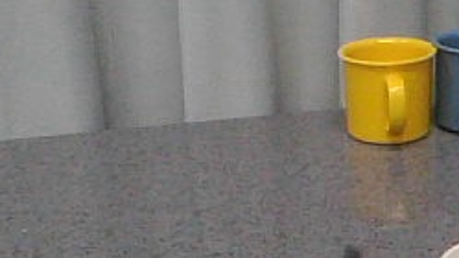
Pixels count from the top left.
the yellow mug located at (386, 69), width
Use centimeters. Roughly 6.7 cm.
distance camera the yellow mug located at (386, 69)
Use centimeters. It's 66.6 cm away.
